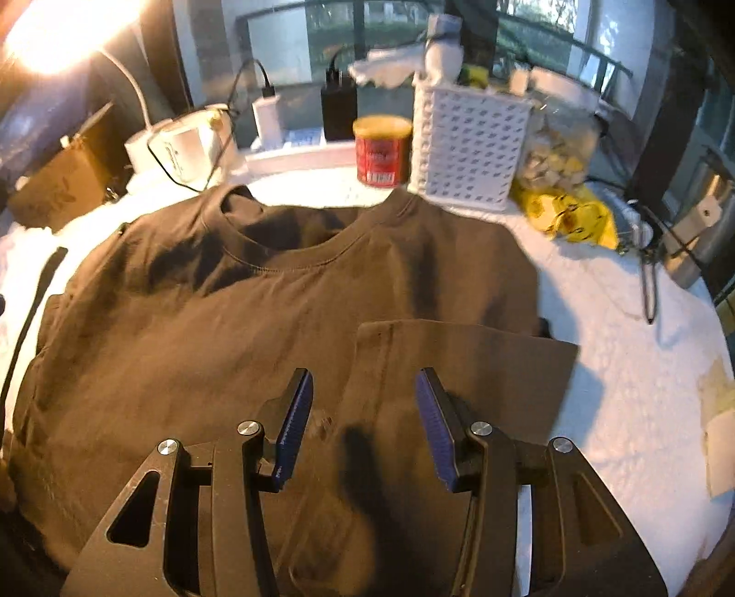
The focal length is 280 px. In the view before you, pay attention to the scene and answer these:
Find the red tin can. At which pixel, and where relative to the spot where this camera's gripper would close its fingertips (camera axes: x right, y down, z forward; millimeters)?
[384,151], offset (17, -171, 101)

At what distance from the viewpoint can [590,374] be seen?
0.141 m

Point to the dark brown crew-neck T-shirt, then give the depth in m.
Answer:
[257, 331], 0.168 m

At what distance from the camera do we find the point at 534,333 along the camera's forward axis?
143 mm

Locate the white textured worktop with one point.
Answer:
[634,368]

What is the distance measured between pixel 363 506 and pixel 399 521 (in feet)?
0.063

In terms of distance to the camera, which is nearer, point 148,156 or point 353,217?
point 353,217

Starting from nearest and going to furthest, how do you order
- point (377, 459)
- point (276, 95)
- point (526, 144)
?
point (377, 459), point (526, 144), point (276, 95)

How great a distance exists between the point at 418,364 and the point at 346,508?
0.082m

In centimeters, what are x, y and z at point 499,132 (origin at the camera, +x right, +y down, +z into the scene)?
(10.6, -13.1, 17.5)

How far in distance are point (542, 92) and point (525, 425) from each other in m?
0.234

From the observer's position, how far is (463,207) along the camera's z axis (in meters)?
0.240

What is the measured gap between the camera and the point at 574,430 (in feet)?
0.401

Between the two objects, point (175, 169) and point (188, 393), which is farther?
point (175, 169)

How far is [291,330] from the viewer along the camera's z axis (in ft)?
0.549

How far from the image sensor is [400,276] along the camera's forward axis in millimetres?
180

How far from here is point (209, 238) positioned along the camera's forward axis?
0.183 metres

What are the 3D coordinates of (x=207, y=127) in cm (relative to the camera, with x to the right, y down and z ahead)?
(-16.9, -18.6, 23.0)

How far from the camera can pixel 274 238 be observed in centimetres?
19.9

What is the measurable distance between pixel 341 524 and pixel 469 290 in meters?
0.148
